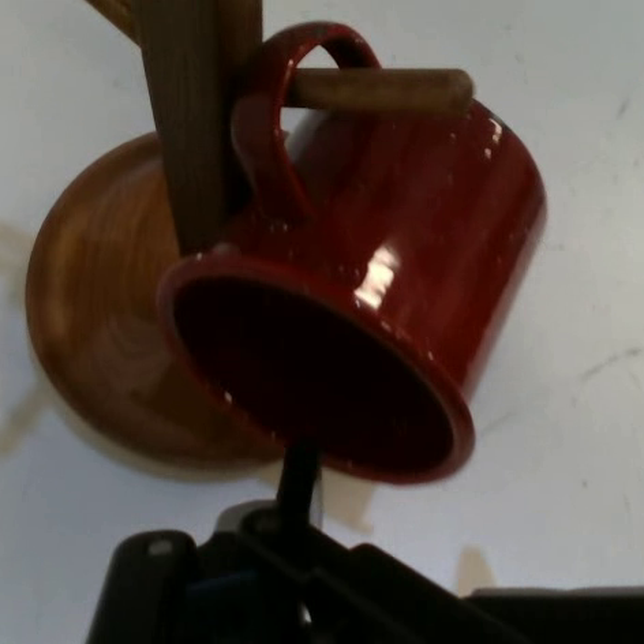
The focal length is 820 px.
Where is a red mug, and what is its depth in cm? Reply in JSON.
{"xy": [341, 313], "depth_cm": 20.2}
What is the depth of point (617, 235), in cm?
37.4
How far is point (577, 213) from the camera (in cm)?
37.7
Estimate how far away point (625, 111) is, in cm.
40.6
